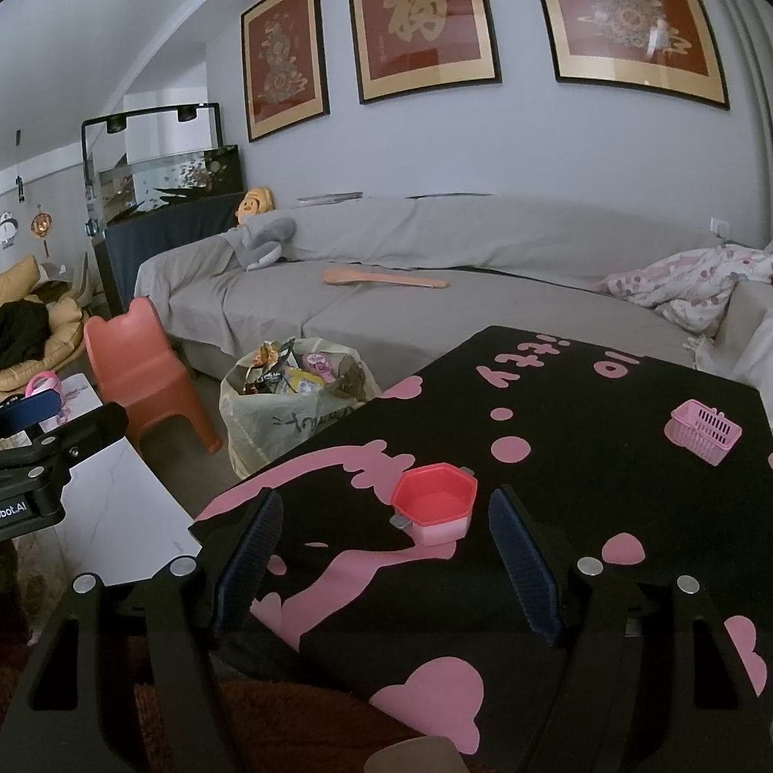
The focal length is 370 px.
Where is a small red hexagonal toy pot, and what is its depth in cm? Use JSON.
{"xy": [436, 497], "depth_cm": 29.6}
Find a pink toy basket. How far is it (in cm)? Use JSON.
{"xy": [697, 427], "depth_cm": 29.8}
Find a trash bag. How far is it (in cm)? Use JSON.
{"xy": [267, 425], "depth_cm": 47.9}
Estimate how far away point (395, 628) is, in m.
0.209
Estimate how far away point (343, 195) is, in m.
1.542
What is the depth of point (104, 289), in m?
1.721
